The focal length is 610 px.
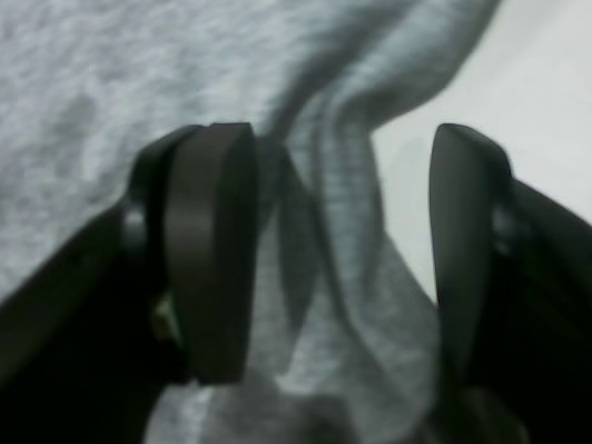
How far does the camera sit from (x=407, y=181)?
0.129 metres

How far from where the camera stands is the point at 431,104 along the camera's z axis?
133 mm

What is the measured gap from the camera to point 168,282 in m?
0.089

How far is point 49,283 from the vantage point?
0.081m

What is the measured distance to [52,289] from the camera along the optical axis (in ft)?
0.262
